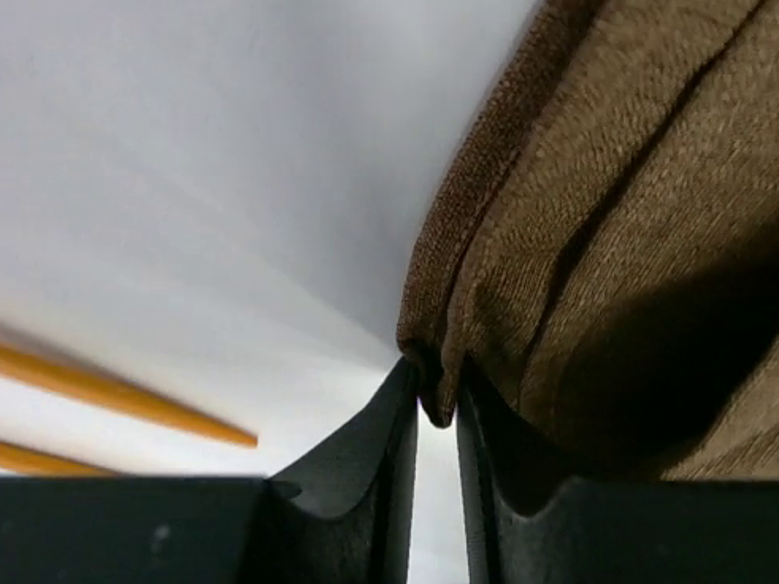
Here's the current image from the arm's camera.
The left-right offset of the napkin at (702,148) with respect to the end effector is 4.4 centimeters to the right.
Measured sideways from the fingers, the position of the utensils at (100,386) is 8.1 centimeters to the left.
